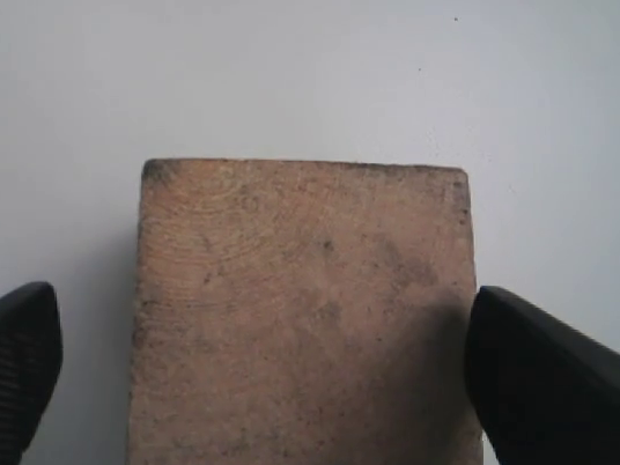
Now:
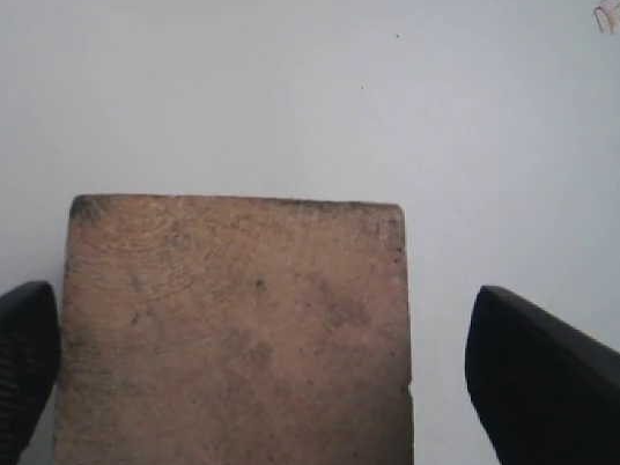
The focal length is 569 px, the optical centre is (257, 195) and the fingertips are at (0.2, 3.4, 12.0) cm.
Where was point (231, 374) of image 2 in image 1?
[302, 332]
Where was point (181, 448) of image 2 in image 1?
[254, 403]
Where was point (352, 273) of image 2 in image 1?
[418, 234]
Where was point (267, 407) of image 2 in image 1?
[337, 364]
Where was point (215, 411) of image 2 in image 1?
[286, 367]
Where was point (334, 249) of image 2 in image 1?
[401, 211]
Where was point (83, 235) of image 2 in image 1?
[155, 197]
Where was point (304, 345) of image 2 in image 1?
[372, 304]
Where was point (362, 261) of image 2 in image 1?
[428, 223]
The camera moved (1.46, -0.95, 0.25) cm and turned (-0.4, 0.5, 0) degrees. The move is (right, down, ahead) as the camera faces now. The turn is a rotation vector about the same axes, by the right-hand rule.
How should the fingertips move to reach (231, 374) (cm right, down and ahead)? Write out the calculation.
Match in image 1: (302, 332)
Lens distortion: small
Corrected for the turn = (302, 332) rotated by (0.4, -0.5, 0) degrees = (297, 328)
Parallax in x = 297 - 231 = 66 px
Pixels from centre = 297 - 257 = 40 px
Depth = (focal length * move right - pixels from centre * move ahead) / parallax = (569 * 1.46 - 40 * 0.25) / 66 = (830.74 - 10) / 66 = 820.74 / 66 = 12.4 cm
Right of the camera = (x - centre x) * depth / focal length = (231 - 257) * 12.4 / 569 = -0.6 cm
Down from the camera = (y - centre y) * depth / focal length = (374 - 195) * 12.4 / 569 = 3.9 cm
Offset = (right, down, depth) - fingertips = (-0.6, 3.9, 12.4) - (0.2, 3.4, 12.0) = (-0.8, 0.5, 0.4) cm
Is that point where the fingertips would close? yes
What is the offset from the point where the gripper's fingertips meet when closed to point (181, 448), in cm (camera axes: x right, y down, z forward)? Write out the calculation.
Match in image 1: (254, 403)
Lens distortion: small
Corrected for the turn = (254, 403) rotated by (0.4, -0.5, 0) degrees = (249, 399)
Parallax in x = 249 - 181 = 68 px
Pixels from centre = 249 - 257 = -8 px
Depth = (focal length * move right - pixels from centre * move ahead) / parallax = (569 * 1.46 - (-8) * 0.25) / 68 = (830.74 - (-2)) / 68 = 832.74 / 68 = 12.2 cm
Right of the camera = (x - centre x) * depth / focal length = (181 - 257) * 12.2 / 569 = -1.6 cm
Down from the camera = (y - centre y) * depth / focal length = (448 - 195) * 12.2 / 569 = 5.4 cm
Offset = (right, down, depth) - fingertips = (-1.6, 5.4, 12.2) - (0.2, 3.4, 12.0) = (-1.8, 2.0, 0.2) cm
Is that point where the fingertips would close? no
